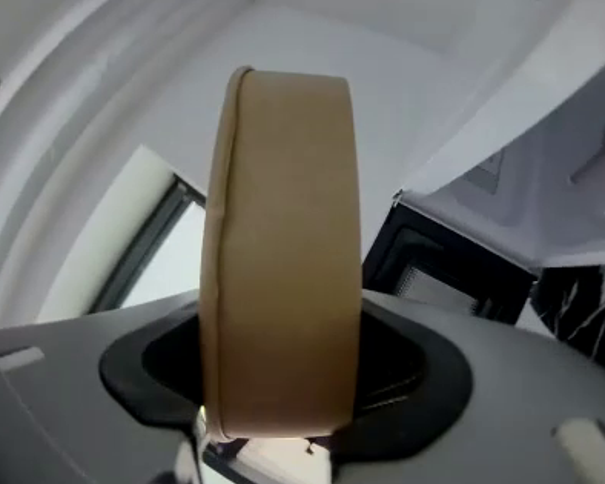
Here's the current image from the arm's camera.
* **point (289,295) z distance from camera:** 0.092 meters
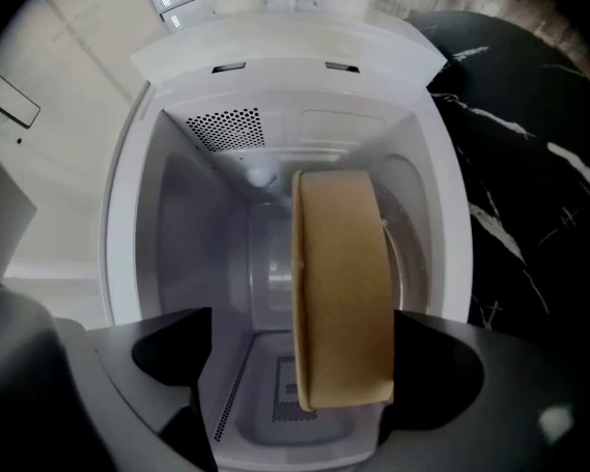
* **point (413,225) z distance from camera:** 0.100 meters
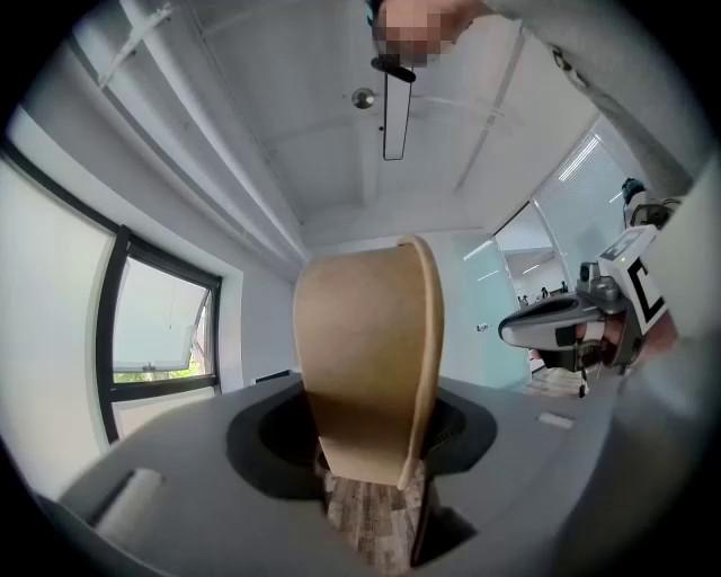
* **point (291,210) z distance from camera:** 2.381 meters
